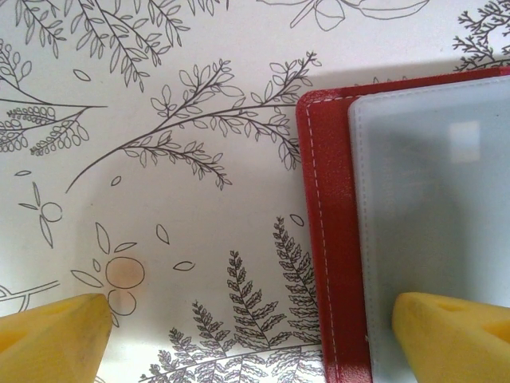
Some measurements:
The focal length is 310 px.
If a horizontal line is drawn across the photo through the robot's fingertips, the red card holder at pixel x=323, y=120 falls above it.
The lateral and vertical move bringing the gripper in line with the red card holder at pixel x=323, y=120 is 1.6 cm to the right and 5.2 cm up.
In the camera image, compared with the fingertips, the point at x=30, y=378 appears lower.
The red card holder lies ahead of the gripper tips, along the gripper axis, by 1.8 cm.
